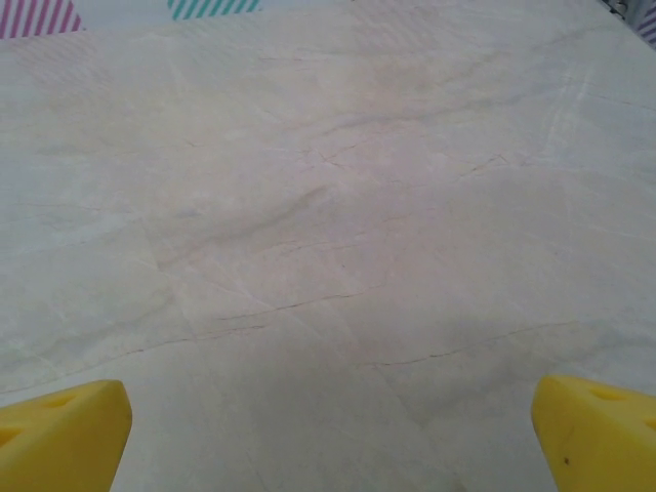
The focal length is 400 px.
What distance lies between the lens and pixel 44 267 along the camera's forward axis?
0.667 feet

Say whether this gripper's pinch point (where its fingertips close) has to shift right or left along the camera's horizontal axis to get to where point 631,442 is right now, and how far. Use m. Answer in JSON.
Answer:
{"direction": "right", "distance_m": 0.049}

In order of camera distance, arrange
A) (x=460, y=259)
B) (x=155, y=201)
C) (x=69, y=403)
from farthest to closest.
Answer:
(x=155, y=201), (x=460, y=259), (x=69, y=403)

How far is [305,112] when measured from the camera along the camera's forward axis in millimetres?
268

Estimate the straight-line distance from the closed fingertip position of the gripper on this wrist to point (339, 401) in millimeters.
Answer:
64

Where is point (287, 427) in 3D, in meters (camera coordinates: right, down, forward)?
(-0.013, 0.066, 0.147)

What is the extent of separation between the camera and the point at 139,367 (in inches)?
6.54

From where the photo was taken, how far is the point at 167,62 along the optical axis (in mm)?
326

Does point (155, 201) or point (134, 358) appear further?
point (155, 201)

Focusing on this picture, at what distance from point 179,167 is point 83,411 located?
0.187 metres

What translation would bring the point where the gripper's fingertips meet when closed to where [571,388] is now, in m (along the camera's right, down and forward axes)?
(0.049, -0.007, -0.012)

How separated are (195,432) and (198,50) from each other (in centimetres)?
30.4

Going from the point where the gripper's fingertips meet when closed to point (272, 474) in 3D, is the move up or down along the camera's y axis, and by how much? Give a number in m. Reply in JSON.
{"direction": "down", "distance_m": 0.043}

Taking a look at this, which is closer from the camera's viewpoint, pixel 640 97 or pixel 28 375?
pixel 28 375

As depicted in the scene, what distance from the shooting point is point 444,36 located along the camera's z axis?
31.8 centimetres

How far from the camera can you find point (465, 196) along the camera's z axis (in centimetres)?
21.1

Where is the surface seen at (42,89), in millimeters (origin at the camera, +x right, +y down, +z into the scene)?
(-222, -125, 315)

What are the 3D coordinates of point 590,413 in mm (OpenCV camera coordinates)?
(50, 31, 74)

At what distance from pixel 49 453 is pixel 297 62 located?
30.2 cm

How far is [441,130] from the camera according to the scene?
24.5 cm

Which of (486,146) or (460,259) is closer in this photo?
(460,259)

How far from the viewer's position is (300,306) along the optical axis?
0.178 meters

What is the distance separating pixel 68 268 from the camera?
202 mm

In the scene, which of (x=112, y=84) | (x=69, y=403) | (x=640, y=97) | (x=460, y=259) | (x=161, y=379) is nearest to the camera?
(x=69, y=403)

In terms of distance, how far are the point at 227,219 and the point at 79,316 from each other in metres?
0.082

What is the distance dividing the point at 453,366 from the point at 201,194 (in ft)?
0.521

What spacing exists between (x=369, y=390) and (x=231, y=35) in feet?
1.061
